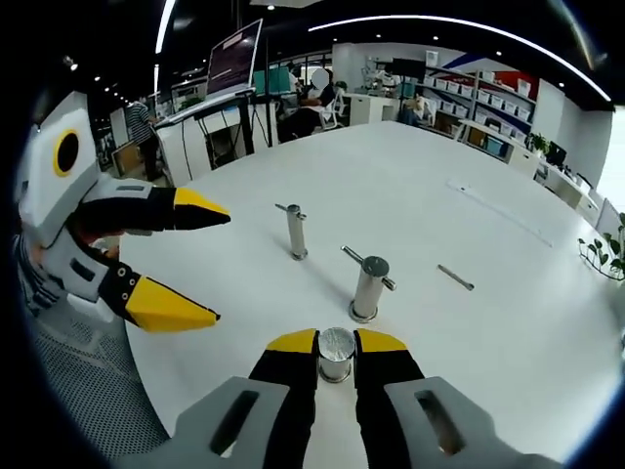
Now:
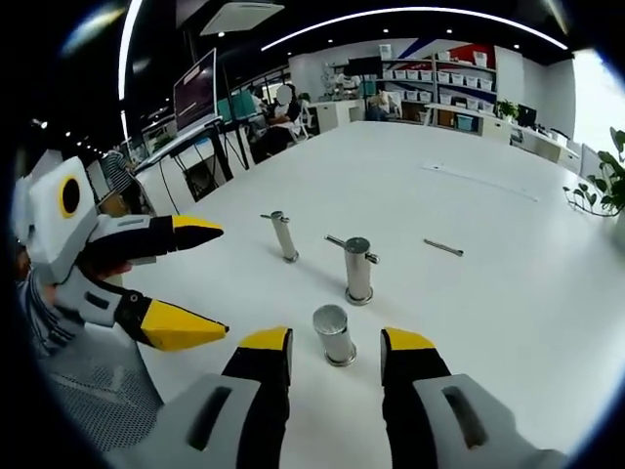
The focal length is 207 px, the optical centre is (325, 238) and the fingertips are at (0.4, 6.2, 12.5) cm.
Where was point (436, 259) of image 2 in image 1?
[446, 289]
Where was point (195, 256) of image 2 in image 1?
[196, 236]
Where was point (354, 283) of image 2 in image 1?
[361, 300]
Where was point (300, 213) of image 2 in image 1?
[316, 208]
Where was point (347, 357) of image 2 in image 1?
[341, 374]
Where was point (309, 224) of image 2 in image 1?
[324, 222]
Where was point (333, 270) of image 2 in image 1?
[341, 279]
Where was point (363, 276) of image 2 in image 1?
[373, 295]
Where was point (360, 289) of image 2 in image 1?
[366, 307]
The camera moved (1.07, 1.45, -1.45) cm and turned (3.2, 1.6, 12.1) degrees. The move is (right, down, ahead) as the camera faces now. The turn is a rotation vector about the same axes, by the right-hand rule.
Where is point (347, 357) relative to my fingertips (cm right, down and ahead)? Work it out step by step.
Same point in image 1: (341, 374)
Lens distortion: too large to triangulate
Estimated depth ≈ 13.7 cm
Right of the camera ≈ 1.6 cm
Down from the camera ≈ 8.9 cm
Offset = (right, down, depth) - fingertips = (1.6, 8.9, 13.7) - (0.4, 6.2, 12.5) = (1.2, 2.7, 1.2) cm
Between the fingers? no
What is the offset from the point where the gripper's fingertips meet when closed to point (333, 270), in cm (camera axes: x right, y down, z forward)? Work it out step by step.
Same point in image 1: (341, 279)
Lens distortion: small
With the camera's turn undone = (341, 279) rotated by (-3.2, -1.6, -12.1) degrees = (345, 287)
Shift in y = 287 - 270 = 17 px
Pixels from centre = 287 - 238 = 49 px
Depth = (focal length × move down - pixels from centre × move ahead) / shift = (207 × 1.45 - 49 × (-1.45)) / 17 = (300.15 - (-71.05)) / 17 = 371.2 / 17 = 21.8 cm
Right of the camera = (x - centre x) × depth / focal length = (333 - 325) × 21.8 / 207 = 0.8 cm
Down from the camera = (y - centre y) × depth / focal length = (270 - 238) × 21.8 / 207 = 3.4 cm
Offset = (right, down, depth) - fingertips = (0.8, 3.4, 21.8) - (0.4, 6.2, 12.5) = (0.4, -2.8, 9.3) cm
Between the fingers? no
